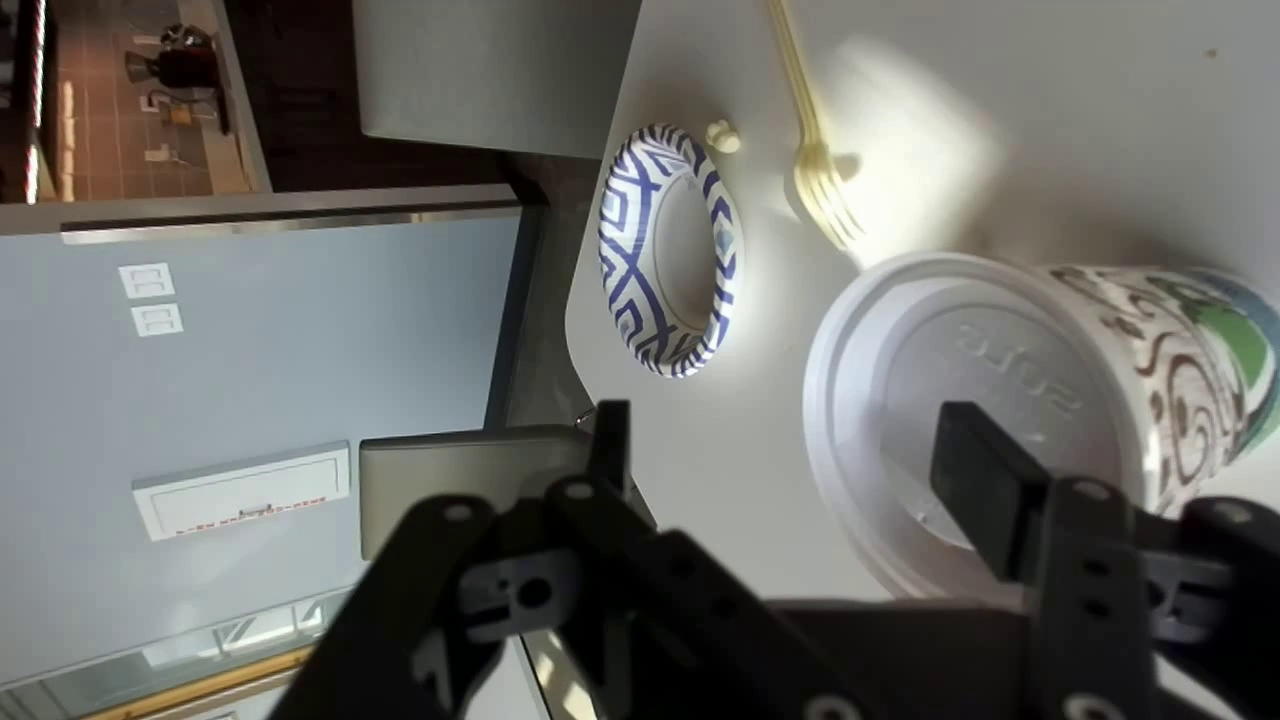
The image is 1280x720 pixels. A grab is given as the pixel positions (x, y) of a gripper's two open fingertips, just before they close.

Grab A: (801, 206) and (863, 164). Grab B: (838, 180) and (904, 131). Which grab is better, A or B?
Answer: A

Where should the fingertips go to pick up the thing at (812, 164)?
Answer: [[791, 214], [876, 151]]

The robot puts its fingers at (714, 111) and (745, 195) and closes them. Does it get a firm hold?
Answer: No

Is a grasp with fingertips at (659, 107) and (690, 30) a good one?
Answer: No

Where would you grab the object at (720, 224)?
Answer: [[680, 109], [687, 184]]

